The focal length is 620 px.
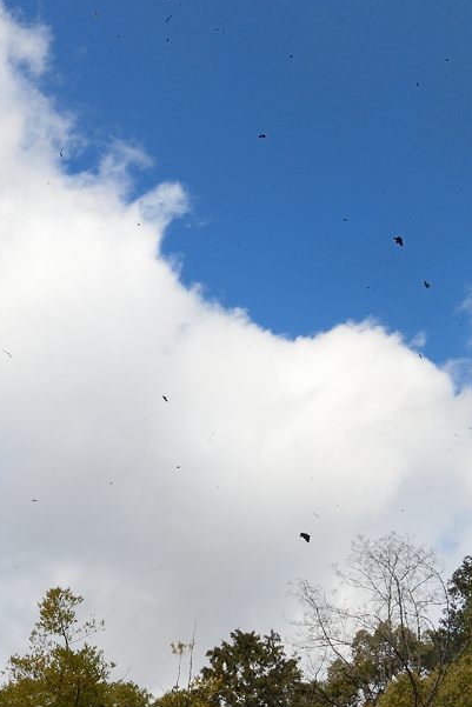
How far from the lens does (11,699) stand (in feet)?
26.9

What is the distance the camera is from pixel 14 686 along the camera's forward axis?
8.44 m

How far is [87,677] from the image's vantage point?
8.79m

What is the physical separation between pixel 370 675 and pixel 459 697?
334 centimetres

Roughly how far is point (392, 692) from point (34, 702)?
11589 mm

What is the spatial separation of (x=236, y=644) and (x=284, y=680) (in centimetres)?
434

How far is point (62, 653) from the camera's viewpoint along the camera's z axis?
887 cm

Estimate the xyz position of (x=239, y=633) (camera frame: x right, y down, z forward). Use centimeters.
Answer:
(18, 1359, 2969)

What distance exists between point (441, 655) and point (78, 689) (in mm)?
5478

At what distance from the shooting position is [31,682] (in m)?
8.59

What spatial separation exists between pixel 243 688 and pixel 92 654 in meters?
20.4

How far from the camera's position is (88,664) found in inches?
350

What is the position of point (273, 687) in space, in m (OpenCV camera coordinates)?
(1.57, 13.92, 25.41)

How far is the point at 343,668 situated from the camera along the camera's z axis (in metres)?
7.34

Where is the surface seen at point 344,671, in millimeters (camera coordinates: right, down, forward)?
(1310, 3851, 7379)

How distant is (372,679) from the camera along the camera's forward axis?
20.3 m

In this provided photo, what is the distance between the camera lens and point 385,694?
16.7m

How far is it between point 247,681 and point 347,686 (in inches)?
325
